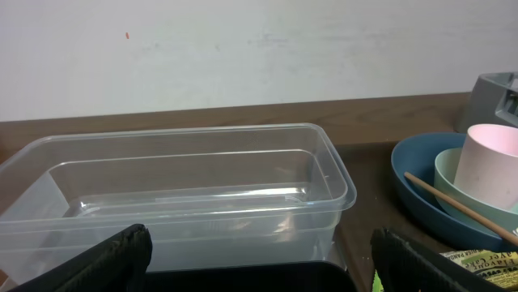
In this image, the pale-green bowl seen at <504, 217> sits on the gripper's right.
Measured along the approach axis, the fingertips are short of the pale-green bowl seen at <504, 217> by 12.7 centimetres.
